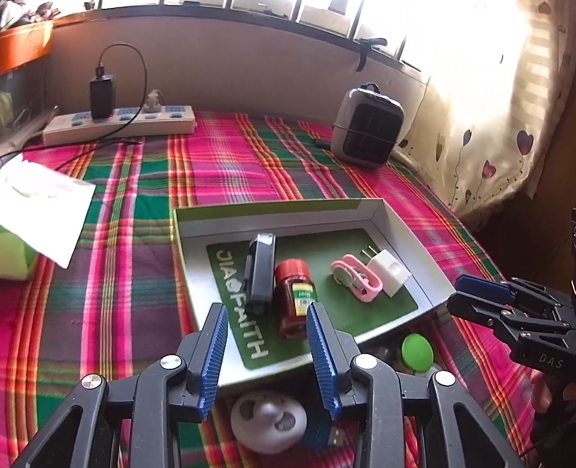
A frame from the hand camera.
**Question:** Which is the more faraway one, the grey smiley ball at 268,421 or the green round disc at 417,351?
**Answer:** green round disc

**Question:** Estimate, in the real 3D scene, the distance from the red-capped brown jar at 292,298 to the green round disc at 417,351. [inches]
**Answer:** 4.3

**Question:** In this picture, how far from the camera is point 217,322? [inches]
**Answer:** 4.0

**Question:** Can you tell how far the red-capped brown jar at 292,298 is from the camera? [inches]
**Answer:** 7.2

